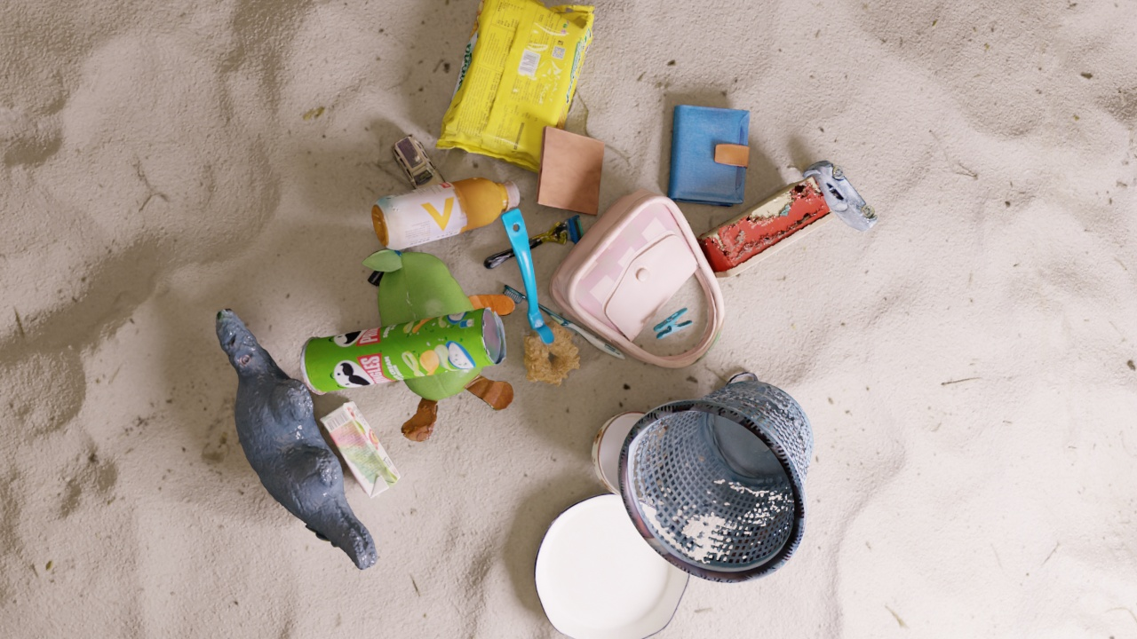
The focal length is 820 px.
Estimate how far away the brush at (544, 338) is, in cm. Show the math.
Edges: (518, 208), (547, 383)
Actual span parallel to the image plane ≈ 22.4 cm
Span in pixels = √((547 − 518)² + (383 − 208)²) = 177 px
Distance = focal length × actual span ÷ span in pixels = 820 × 22.4 ÷ 177 = 103.8 cm
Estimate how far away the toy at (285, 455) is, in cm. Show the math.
Edges: (229, 309), (332, 544)
Actual span parallel to the image plane ≈ 31.6 cm
Span in pixels = √((332 − 229)² + (544 − 309)²) = 257 px
Distance = focal length × actual span ÷ span in pixels = 820 × 31.6 ÷ 257 = 100.8 cm
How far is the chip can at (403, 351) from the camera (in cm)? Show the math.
Edges: (301, 372), (504, 335)
Actual span parallel to the image plane ≈ 24.5 cm
Span in pixels = √((504 − 301)² + (372 − 335)²) = 206 px
Distance = focal length × actual span ÷ span in pixels = 820 × 24.5 ÷ 206 = 97.5 cm
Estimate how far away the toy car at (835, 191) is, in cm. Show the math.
Edges: (814, 162), (868, 229)
Actual span parallel to the image plane ≈ 11.9 cm
Span in pixels = √((868 − 814)² + (229 − 162)²) = 86 px
Distance = focal length × actual span ÷ span in pixels = 820 × 11.9 ÷ 86 = 113.5 cm
